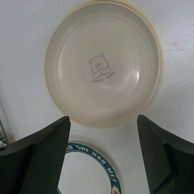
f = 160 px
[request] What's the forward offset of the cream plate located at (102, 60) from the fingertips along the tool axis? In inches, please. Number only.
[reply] 5.4
